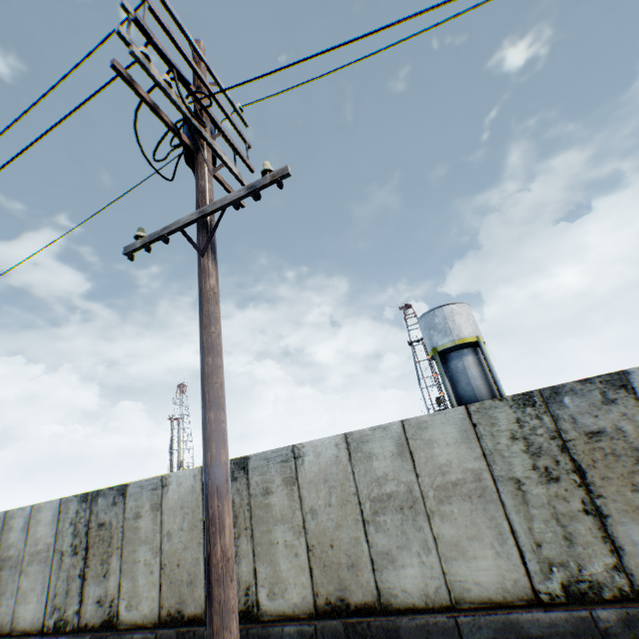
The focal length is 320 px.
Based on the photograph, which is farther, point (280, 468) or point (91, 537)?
point (91, 537)

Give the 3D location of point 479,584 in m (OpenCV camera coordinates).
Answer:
(2.54, 4.20, 5.07)

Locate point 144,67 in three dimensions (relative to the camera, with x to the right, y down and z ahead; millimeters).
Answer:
(-1863, -2680, 3396)

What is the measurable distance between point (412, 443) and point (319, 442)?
6.27 feet

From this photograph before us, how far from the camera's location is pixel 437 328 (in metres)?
23.9

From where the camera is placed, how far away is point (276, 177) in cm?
340

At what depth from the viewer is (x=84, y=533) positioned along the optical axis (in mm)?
8320

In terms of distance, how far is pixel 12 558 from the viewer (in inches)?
353

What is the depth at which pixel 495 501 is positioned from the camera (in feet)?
17.5

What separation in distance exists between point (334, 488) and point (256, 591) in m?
2.52

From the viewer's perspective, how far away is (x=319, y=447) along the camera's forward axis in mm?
6742

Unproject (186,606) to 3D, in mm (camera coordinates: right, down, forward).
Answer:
(-2795, 6019, 6699)

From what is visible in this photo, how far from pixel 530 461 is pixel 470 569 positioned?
1995 millimetres

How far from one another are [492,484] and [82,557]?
32.4 ft

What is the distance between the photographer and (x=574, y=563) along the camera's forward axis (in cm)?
474

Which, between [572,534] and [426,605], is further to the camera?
[426,605]

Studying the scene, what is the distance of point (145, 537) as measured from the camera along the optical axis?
761cm

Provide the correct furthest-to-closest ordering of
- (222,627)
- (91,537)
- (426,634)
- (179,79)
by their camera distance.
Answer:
(91,537)
(426,634)
(179,79)
(222,627)

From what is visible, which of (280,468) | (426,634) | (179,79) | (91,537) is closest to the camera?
(179,79)

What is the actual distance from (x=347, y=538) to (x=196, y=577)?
11.7 feet

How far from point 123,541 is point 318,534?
5.17 m

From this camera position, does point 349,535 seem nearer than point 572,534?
No

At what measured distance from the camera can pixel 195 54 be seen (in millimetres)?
5152
